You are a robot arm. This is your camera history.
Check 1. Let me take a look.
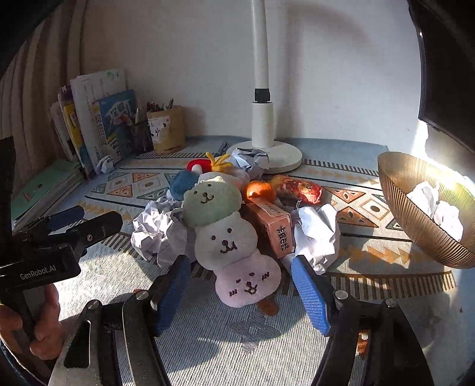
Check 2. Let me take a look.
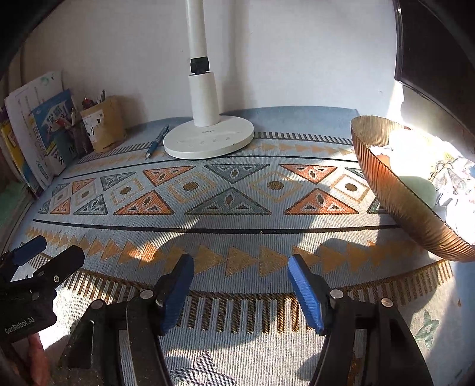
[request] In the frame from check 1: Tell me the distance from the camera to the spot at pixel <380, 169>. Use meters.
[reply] It's about 0.193 meters away.
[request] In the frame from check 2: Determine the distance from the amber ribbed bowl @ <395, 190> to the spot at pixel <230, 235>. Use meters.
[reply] Looks like 0.150 meters.
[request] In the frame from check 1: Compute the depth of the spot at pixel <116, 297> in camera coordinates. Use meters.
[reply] Close to 0.144 meters.
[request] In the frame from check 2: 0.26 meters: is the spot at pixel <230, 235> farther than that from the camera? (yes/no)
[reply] no
